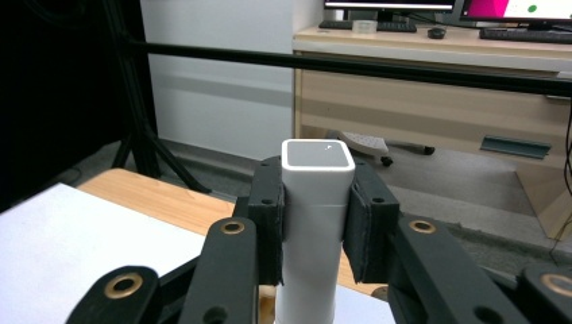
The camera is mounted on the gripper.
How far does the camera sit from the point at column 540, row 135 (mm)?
around 1070 millimeters
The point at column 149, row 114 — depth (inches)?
around 63.8 inches
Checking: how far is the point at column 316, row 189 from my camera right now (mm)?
around 86 millimeters
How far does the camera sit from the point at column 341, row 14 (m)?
around 1.554 meters
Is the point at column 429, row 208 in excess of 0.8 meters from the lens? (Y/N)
Y
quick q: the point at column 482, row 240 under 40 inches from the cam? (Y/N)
N
